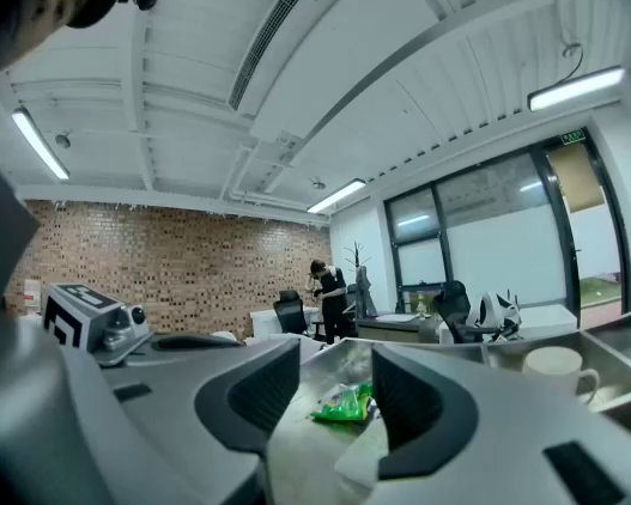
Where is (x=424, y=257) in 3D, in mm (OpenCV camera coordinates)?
(1825, 92, 2721)

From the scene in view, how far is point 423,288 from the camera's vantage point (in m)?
2.68

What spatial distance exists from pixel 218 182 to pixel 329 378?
3259mm

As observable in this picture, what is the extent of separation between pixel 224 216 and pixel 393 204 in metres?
3.18

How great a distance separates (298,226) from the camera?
398.0 cm

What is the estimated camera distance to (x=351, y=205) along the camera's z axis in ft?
12.21

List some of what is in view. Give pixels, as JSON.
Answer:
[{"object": "green packet", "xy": [345, 405]}]

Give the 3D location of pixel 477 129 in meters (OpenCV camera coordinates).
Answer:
(2.170, -1.724, 1.632)

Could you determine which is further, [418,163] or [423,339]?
[418,163]

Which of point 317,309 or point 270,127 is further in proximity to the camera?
point 317,309

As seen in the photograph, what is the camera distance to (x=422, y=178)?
2631 millimetres

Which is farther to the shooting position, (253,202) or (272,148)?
(253,202)

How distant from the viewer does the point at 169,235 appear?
2612 mm

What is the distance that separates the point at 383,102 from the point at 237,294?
3.48 metres

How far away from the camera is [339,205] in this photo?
12.641 ft

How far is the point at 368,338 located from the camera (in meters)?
1.97

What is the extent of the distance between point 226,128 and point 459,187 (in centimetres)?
330.0

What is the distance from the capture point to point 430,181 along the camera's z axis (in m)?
2.60
